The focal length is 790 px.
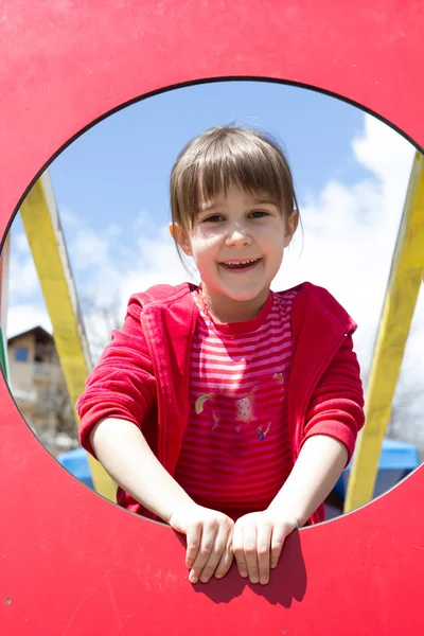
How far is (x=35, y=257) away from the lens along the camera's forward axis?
1581mm

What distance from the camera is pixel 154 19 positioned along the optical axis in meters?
0.99

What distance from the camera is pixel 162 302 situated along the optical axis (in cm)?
117

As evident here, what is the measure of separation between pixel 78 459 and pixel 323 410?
6.58 feet

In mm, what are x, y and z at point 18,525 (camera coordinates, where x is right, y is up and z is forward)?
(-205, -219, 840)

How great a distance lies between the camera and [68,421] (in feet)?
31.6

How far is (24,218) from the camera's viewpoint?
156 centimetres

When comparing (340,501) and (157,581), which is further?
(340,501)

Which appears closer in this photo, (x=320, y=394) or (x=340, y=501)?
(x=320, y=394)

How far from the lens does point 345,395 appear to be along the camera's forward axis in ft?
3.52

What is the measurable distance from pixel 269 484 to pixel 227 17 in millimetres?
664

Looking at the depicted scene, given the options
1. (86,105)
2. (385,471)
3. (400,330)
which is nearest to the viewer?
(86,105)

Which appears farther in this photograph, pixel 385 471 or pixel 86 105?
pixel 385 471

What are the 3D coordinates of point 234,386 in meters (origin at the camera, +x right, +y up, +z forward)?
(0.03, -0.10, 1.20)

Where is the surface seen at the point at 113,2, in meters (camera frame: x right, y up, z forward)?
(-0.12, 0.40, 1.00)

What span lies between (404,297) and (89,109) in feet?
2.93

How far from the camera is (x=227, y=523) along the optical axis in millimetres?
836

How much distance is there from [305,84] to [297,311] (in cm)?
37

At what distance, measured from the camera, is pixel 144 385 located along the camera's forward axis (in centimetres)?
109

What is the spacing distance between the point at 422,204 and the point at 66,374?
86 centimetres

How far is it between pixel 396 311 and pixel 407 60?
78 centimetres

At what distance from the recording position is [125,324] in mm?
1156

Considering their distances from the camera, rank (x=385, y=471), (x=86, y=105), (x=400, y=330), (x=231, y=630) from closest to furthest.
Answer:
(x=231, y=630)
(x=86, y=105)
(x=400, y=330)
(x=385, y=471)
